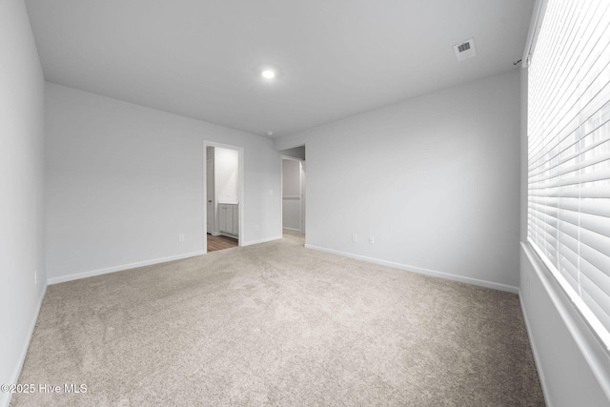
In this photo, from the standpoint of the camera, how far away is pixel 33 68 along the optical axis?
2.08 meters

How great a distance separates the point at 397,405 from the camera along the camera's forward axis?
118 centimetres

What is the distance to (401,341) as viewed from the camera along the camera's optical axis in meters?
1.70

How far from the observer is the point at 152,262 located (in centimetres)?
357

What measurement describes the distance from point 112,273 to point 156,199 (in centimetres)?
114

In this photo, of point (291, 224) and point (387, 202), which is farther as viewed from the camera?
point (291, 224)

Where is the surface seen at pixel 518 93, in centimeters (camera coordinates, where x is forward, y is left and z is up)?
(246, -224, 115)

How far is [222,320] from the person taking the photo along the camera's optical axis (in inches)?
77.4

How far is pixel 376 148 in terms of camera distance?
3.61 m

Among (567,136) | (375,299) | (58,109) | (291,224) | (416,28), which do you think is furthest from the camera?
(291,224)

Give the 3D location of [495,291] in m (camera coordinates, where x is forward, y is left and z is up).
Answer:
(2.55, -2.07, -0.95)

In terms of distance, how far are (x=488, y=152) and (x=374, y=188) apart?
145 centimetres

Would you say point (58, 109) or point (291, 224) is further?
point (291, 224)

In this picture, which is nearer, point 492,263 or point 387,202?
point 492,263

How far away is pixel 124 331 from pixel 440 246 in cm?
337

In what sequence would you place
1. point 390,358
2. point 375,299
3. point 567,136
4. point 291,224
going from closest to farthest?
point 567,136, point 390,358, point 375,299, point 291,224

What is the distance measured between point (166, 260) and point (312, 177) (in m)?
2.86

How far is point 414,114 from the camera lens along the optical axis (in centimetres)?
319

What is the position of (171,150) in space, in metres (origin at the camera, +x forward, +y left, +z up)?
(3.78, 2.15, 0.86)

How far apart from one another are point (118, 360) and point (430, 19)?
323 centimetres

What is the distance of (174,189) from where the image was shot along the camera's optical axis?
3838 mm

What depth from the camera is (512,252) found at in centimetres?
251

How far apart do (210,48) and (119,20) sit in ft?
2.13
